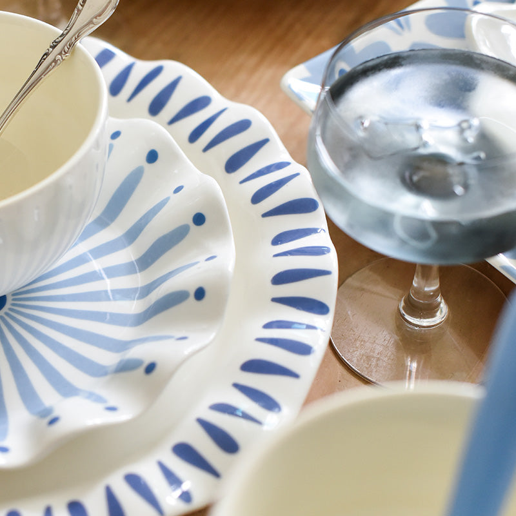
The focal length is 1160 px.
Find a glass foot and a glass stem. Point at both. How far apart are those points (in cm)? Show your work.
Glass foot: at (406, 343), depth ~ 50.3 cm
Glass stem: at (424, 299), depth ~ 50.3 cm
Offset in the image plane ~ 2.1 cm
Depth offset = 50.3 - 50.3 = 0.0 cm
Distance = sqrt(offset in the image plane**2 + depth offset**2) = sqrt(2.1**2 + 0.0**2) = 2.1 cm
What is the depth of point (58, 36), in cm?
50.1
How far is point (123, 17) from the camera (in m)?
0.668
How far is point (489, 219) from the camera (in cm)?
42.5
